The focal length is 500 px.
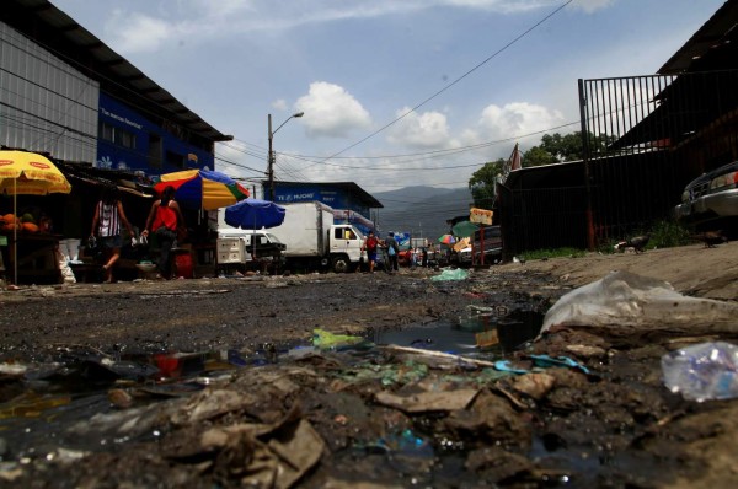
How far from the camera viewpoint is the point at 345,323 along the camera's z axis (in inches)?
160

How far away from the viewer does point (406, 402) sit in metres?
1.88

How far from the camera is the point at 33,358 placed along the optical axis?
307 cm

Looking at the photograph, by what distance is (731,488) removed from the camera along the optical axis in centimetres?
127

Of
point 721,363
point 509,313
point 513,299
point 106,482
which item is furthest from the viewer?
point 513,299

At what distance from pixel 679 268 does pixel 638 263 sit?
1379 millimetres

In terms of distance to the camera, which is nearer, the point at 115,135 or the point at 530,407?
the point at 530,407

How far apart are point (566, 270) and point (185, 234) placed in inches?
273

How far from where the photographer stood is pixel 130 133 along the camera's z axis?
65.2 feet

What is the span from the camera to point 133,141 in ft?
66.6

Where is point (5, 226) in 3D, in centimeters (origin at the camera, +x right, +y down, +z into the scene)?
(-578, -28, 789)

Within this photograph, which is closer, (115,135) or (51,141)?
(51,141)

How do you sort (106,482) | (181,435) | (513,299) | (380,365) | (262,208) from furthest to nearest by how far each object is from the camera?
1. (262,208)
2. (513,299)
3. (380,365)
4. (181,435)
5. (106,482)

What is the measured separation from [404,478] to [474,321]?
3.03 meters

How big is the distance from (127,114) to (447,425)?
21.0m

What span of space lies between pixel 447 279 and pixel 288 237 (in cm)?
1297

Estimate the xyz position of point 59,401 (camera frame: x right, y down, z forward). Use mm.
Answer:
(-1399, 709, 2244)

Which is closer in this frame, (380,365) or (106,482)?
(106,482)

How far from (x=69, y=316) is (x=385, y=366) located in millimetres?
3548

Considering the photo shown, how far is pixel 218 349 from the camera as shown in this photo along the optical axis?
128 inches

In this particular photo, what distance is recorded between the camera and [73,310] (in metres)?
5.00

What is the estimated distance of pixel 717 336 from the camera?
2.47 meters

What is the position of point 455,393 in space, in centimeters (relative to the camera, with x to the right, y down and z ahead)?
(33, 58, 191)
